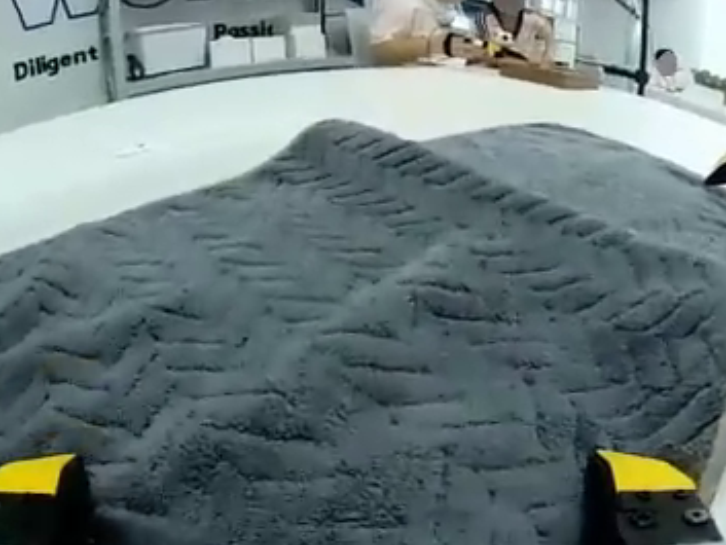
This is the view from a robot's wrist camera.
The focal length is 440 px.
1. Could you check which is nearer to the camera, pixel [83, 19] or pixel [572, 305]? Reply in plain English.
Should be pixel [572, 305].
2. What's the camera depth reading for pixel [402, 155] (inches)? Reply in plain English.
Estimated at 10.9 inches.
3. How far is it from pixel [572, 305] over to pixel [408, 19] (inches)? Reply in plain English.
62.9 inches or so.
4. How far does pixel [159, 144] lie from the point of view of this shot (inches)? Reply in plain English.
I'd say 17.5 inches.
